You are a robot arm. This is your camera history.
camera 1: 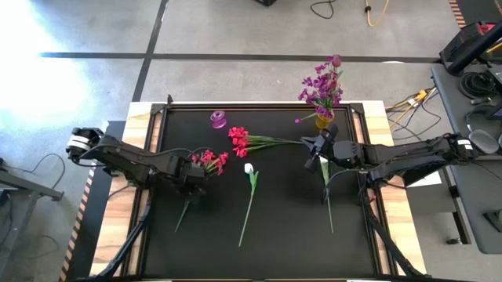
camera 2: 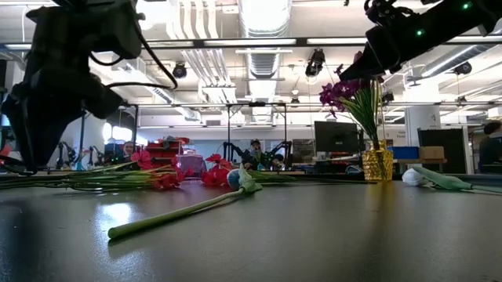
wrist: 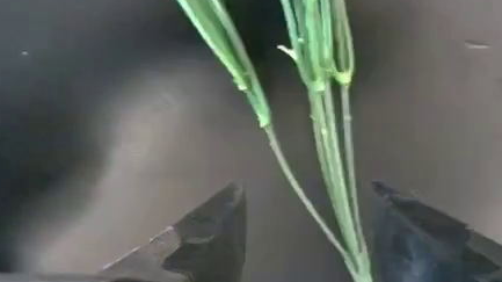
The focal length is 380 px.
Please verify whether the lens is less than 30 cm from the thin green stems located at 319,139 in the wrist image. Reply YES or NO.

YES

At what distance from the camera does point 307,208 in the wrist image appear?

15.1 cm

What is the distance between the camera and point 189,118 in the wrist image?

13.4 cm

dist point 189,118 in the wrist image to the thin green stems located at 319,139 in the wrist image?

4.7 cm

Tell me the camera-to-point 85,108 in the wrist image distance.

13.3 cm

